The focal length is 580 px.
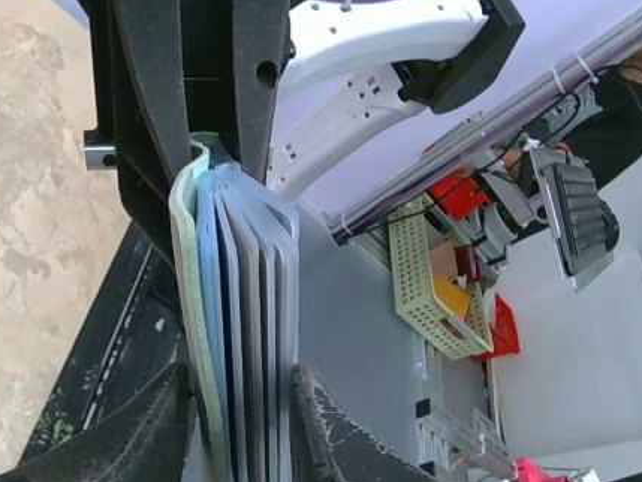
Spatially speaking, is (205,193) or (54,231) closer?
(205,193)

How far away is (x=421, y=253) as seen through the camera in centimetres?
107.8

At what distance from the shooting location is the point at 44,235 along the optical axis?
57.4cm

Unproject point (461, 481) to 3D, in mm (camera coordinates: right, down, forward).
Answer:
(228, 391, 940)

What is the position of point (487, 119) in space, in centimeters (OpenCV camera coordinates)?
(24.1, -17.7, 88.3)

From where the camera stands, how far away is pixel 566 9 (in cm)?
80.6

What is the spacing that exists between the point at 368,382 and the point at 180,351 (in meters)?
0.35

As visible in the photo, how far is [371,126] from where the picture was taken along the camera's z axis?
1.814ft

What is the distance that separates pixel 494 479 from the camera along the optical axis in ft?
3.33

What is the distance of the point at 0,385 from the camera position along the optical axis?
1.522 feet

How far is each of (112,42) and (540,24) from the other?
0.76 meters

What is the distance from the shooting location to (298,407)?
0.398ft

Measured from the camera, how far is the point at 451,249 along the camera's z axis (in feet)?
3.84

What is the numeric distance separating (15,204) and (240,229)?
1.726 ft

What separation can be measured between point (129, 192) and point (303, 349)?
59.4cm

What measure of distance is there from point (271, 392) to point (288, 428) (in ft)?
0.04

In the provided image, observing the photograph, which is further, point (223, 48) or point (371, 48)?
point (371, 48)

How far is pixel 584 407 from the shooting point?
2706 millimetres

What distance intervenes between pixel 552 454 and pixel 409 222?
79.31 inches

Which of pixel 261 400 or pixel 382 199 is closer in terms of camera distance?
pixel 261 400

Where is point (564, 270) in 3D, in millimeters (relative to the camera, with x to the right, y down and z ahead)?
(305, 38, 755)

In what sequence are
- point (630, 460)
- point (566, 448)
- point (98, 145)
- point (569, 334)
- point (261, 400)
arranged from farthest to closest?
point (569, 334) → point (566, 448) → point (630, 460) → point (98, 145) → point (261, 400)

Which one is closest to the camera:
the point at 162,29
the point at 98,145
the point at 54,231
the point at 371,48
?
the point at 162,29
